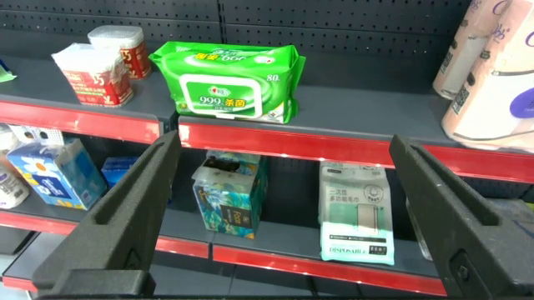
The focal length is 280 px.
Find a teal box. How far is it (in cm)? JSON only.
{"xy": [58, 170], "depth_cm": 63.1}
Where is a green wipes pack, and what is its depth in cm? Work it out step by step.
Position in the image: (232, 82)
Opposite edges: (166, 80), (296, 84)
Span in pixels = sqrt((296 - 166)**2 + (84 - 80)**2) = 130 px
Physical span ~ 18.0 cm
Distance from the camera = focal length * physical span / span in pixels = 280 * 18.0 / 130 = 38.8 cm
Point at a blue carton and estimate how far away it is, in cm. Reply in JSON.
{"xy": [118, 165], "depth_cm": 69.5}
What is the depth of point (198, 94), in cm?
38.3
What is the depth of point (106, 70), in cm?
39.7
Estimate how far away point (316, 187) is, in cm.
82.7
